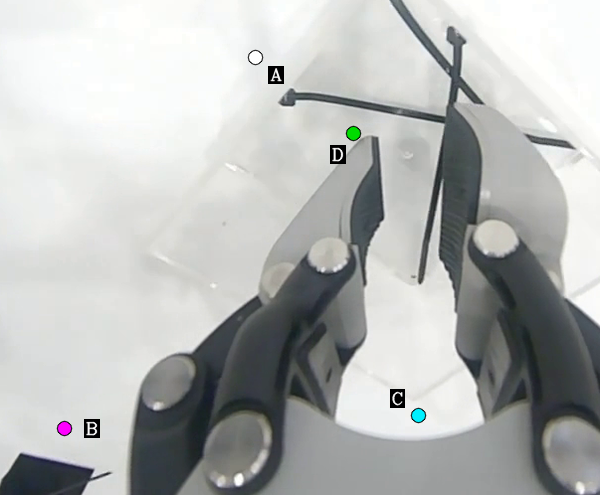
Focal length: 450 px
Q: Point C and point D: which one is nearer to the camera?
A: Point D.
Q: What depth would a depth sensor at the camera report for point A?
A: 12.6 cm.
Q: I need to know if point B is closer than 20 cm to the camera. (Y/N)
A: N.
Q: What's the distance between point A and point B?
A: 22.7 cm.
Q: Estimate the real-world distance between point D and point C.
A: 15.4 cm.
